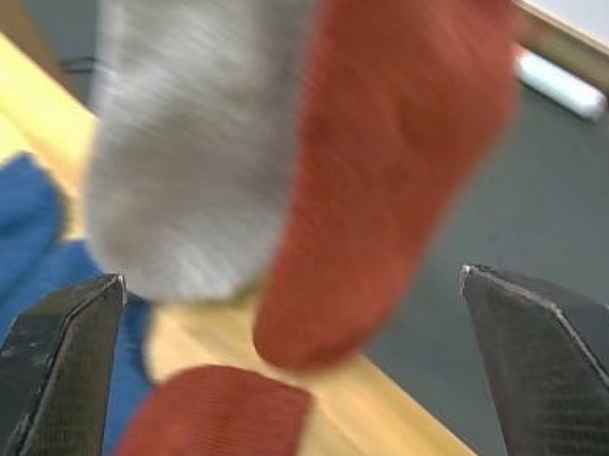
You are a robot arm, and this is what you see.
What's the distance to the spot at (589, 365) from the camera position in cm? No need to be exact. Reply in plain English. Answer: Relative to the camera, the spot at (589, 365) sits at a depth of 7 cm.
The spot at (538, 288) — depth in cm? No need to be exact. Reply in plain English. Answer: The spot at (538, 288) is at a depth of 9 cm.
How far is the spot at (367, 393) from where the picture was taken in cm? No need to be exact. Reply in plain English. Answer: The z-distance from the camera to the spot at (367, 393) is 23 cm.
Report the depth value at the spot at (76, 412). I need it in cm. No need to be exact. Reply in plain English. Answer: The spot at (76, 412) sits 7 cm from the camera.
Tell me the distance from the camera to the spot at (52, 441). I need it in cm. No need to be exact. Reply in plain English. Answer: From where the picture was taken, the spot at (52, 441) is about 7 cm away.
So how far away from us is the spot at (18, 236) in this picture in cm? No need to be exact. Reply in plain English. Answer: In camera coordinates, the spot at (18, 236) has a depth of 27 cm.
